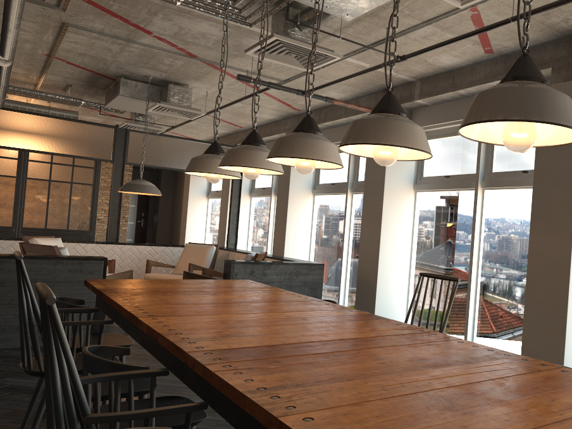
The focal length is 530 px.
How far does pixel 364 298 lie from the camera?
6.63 metres

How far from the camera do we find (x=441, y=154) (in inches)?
250

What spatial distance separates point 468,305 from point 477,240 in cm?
73

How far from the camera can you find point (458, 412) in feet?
4.26

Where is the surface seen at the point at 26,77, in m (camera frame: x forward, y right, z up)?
(8.81, -3.49, 1.92)

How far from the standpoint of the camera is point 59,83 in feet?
29.4

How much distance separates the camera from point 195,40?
595 cm

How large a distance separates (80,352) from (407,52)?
3.81 meters

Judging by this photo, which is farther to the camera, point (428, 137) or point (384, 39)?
point (428, 137)

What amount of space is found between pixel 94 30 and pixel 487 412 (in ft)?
19.3

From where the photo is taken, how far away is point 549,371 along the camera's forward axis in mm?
1719

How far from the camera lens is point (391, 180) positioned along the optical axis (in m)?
6.49

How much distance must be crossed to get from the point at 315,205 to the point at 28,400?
5.76 meters

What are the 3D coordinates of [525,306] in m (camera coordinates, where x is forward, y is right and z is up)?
(4.28, 2.07, -0.82)

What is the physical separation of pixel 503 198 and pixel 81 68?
223 inches

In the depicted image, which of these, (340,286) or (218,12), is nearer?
(218,12)

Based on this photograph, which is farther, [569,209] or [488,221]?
[488,221]

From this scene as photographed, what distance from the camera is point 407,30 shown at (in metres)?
4.67

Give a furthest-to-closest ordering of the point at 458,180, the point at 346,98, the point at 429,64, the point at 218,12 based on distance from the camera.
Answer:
1. the point at 346,98
2. the point at 458,180
3. the point at 429,64
4. the point at 218,12

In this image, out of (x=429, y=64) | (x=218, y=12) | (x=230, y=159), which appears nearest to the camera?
(x=230, y=159)

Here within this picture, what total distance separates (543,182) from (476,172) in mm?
1395

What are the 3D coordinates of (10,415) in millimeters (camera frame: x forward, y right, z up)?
(3728, -1586, -1216)

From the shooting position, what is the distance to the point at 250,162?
3.04 metres
